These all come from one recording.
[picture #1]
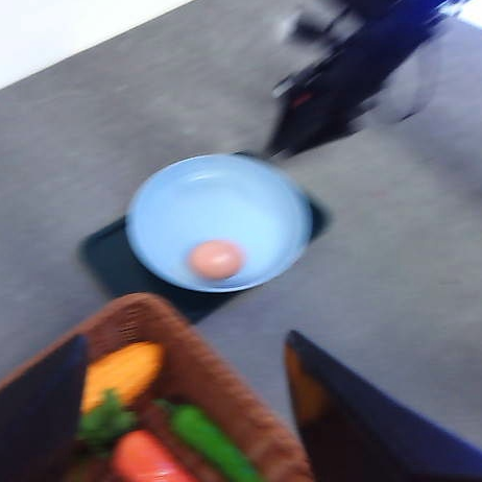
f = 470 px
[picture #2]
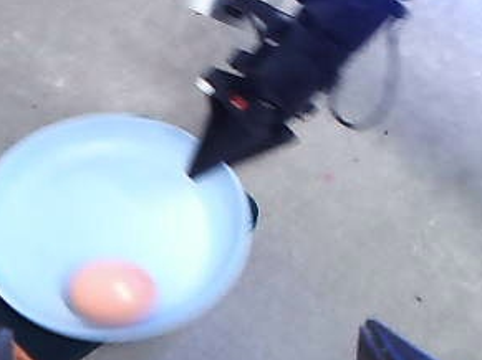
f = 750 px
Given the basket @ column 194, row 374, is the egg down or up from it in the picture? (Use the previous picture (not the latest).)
up
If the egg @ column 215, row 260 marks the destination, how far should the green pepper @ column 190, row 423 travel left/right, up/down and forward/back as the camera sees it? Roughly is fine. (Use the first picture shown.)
right 1 inch; up 5 inches; forward 5 inches
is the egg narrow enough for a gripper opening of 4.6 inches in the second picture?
yes
